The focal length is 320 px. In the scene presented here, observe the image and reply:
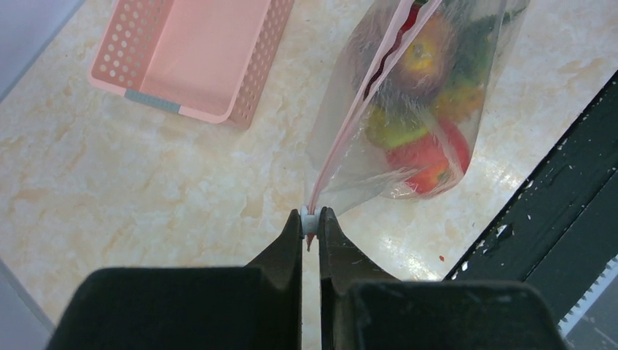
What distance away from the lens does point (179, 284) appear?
3.3cm

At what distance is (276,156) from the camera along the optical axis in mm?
435

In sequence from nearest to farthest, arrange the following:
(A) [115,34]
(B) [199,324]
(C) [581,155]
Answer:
(B) [199,324]
(C) [581,155]
(A) [115,34]

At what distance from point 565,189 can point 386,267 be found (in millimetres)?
231

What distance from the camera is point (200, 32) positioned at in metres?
0.480

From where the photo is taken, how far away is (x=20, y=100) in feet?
1.709

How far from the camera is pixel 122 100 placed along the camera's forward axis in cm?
48.7

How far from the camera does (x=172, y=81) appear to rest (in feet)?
1.562

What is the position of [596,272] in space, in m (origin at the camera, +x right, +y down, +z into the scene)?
(0.317, 0.109, 0.350)

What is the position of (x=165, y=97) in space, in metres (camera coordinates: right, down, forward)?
(-0.225, -0.118, 0.474)

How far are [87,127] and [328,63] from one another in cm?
38.9

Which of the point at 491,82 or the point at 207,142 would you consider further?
the point at 207,142

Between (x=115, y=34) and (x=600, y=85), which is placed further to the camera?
(x=115, y=34)

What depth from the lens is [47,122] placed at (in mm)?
506

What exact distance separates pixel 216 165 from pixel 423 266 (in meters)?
0.306

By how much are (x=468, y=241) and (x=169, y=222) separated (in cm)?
40.0

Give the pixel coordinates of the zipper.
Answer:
(357, 110)

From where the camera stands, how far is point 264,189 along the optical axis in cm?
43.1
